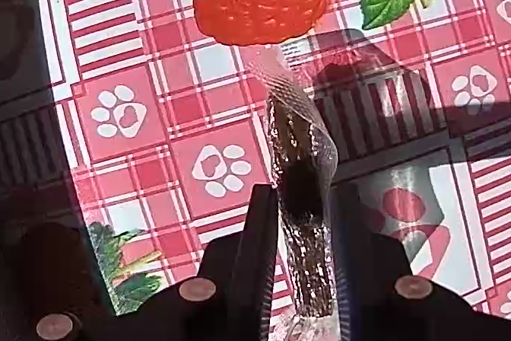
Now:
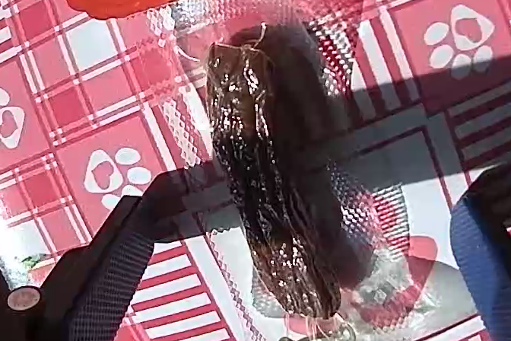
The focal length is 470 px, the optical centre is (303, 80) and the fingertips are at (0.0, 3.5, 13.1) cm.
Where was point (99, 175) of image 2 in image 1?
[207, 165]
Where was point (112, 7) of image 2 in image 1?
[237, 38]
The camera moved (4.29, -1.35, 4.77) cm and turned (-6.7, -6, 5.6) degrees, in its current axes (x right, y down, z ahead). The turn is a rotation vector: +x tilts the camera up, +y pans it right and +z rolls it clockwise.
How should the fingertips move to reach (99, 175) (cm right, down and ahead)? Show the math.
In image 1: (207, 165)
Lens distortion: too large to triangulate
Depth ≈ 12.2 cm
Right of the camera ≈ -5.8 cm
Down from the camera ≈ 2.7 cm
From the fingertips = (right, down, depth) - fingertips = (-5.8, 2.7, 12.2) - (0.0, 3.5, 13.1) = (-5.8, -0.8, -0.9) cm
Between the fingers? no
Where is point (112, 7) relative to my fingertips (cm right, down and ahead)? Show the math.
In image 1: (237, 38)
Lens distortion: significant, but it mostly cancels in the depth
With the camera's turn undone = (237, 38) rotated by (6.7, 6, -5.6) degrees = (279, -13)
Shift in x = 279 - 112 = 167 px
Pixels from centre = 279 - 303 = -24 px
Depth = (focal length * move right - pixels from centre * move ahead) / shift = (470 * 4.29 - (-24) * 4.77) / 167 = (2016.3 - (-114.48)) / 167 = 2130.78 / 167 = 12.8 cm
Right of the camera ≈ -5.6 cm
Down from the camera ≈ -2.1 cm
From the fingertips = (right, down, depth) - fingertips = (-5.6, -2.1, 12.8) - (0.0, 3.5, 13.1) = (-5.6, -5.6, -0.3) cm
Between the fingers? no
